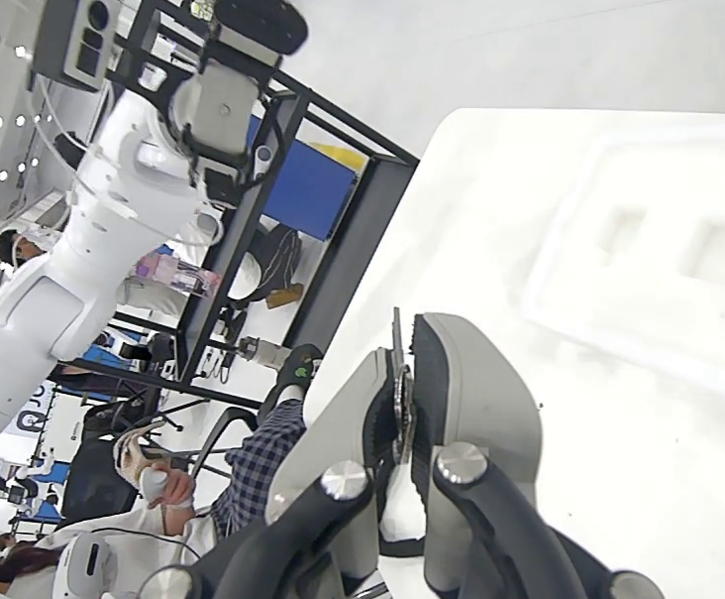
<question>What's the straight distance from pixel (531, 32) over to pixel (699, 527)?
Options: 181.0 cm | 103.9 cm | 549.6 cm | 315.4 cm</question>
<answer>181.0 cm</answer>
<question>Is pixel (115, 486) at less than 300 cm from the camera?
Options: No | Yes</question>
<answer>Yes</answer>
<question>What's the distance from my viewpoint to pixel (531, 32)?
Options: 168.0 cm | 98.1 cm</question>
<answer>168.0 cm</answer>
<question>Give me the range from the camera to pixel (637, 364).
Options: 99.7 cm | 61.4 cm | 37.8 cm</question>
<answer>37.8 cm</answer>
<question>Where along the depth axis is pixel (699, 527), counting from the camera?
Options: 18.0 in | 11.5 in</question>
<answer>11.5 in</answer>
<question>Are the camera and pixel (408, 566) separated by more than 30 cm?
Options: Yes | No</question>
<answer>Yes</answer>
